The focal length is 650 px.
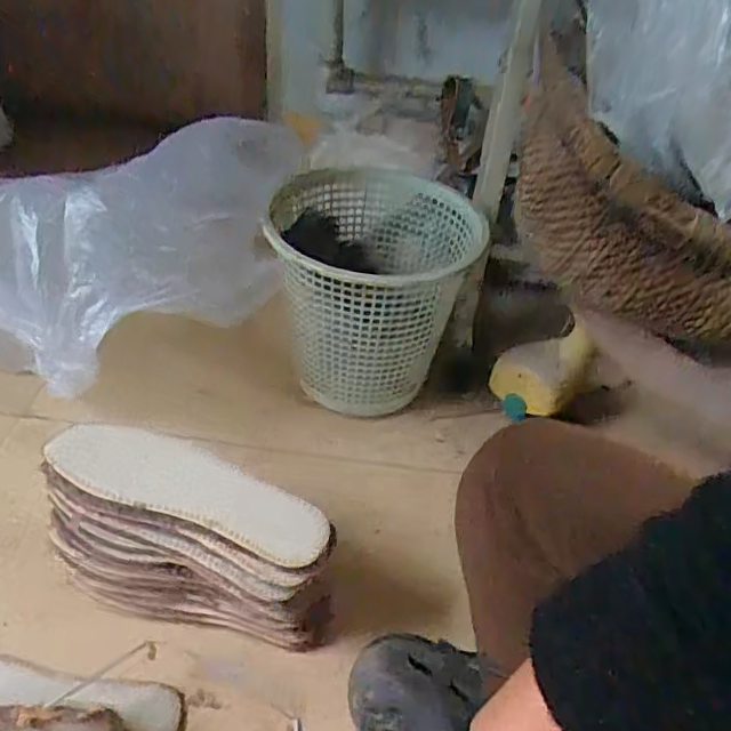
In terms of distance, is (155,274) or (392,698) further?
(155,274)

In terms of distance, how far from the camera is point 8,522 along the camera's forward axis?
0.658 metres

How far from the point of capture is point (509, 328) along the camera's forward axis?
1.196 metres

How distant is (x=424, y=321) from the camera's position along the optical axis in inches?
30.44

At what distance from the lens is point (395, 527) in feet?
2.328

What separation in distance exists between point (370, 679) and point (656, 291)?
40.9 centimetres

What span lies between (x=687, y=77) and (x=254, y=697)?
23.77 inches

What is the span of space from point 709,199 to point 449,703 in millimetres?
440

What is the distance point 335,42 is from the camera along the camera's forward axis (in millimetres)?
1082

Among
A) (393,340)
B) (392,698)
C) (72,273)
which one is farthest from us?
(393,340)

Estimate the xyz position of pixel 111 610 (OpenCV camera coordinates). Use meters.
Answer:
(-0.232, 0.224, 0.597)

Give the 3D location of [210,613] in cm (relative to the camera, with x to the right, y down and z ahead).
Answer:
(-14.1, 22.6, 59.5)

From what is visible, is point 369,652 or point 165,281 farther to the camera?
point 165,281

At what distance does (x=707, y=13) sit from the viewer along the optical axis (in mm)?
482

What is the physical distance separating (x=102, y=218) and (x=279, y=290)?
21.7 cm

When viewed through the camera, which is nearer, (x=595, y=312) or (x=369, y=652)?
(x=369, y=652)

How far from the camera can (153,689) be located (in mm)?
562

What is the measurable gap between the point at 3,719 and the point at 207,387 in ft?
1.497

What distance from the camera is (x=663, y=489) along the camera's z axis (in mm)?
441

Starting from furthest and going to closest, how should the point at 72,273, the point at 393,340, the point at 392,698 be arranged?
the point at 393,340 > the point at 72,273 > the point at 392,698

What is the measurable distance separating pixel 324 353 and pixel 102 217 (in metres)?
0.283

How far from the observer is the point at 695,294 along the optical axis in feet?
1.915

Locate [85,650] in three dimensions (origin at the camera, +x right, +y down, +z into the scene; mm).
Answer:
(-250, 254, 583)
